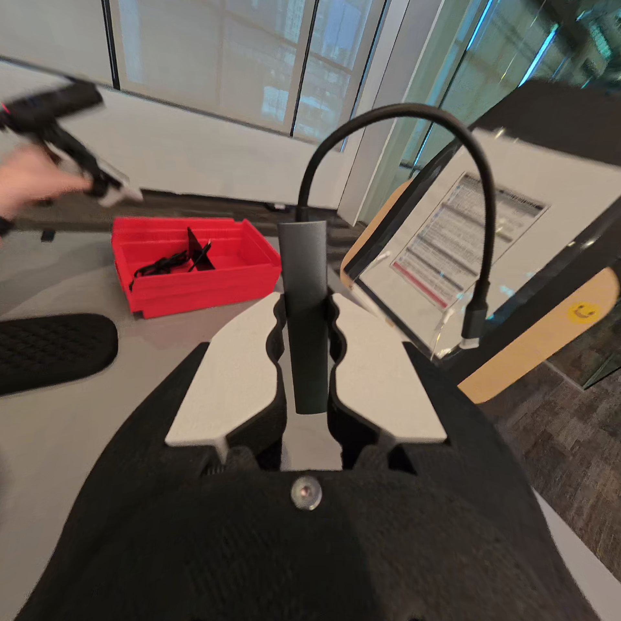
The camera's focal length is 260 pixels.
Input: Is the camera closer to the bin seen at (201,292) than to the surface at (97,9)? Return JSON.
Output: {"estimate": true}
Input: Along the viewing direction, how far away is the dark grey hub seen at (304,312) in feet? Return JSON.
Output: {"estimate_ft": 0.4}
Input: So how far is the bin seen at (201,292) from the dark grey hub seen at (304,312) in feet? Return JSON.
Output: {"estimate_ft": 1.4}
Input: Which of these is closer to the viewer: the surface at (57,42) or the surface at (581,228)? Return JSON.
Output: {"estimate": "surface at (581,228)"}
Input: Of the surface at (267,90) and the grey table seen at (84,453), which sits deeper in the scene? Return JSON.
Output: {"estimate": "surface at (267,90)"}
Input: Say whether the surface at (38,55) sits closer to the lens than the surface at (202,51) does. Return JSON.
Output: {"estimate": true}
